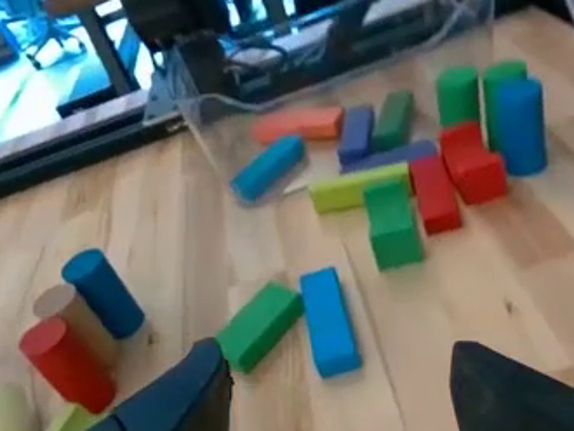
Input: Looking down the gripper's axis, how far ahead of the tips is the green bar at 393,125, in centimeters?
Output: approximately 38.1 centimeters
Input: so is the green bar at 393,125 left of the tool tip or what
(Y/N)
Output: N
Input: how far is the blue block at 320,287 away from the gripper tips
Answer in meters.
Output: approximately 0.245 meters
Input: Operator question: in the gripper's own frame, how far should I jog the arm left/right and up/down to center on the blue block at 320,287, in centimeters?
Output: 0.9 centimeters to the right / 7.4 centimeters down
